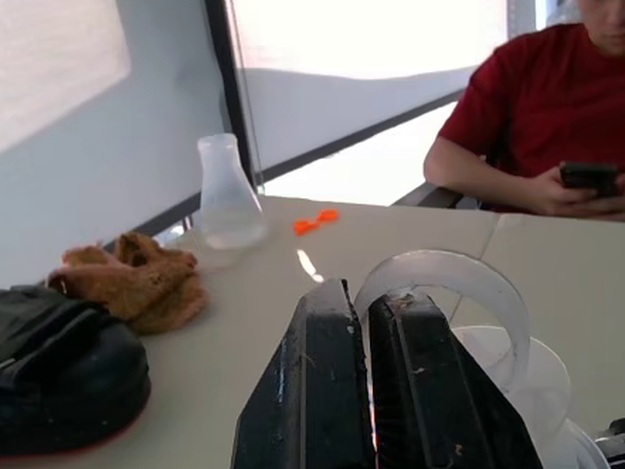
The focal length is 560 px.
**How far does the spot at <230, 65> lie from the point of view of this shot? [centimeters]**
Around 109 centimeters.

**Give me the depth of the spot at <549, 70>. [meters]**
Maybe 1.07 meters.

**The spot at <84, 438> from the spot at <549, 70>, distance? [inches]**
Roughly 40 inches in a straight line.

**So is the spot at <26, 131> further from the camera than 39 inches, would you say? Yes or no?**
No

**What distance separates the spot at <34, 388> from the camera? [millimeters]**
Roughly 387 millimeters from the viewpoint.

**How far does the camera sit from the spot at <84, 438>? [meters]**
Somewhere near 0.40 meters.

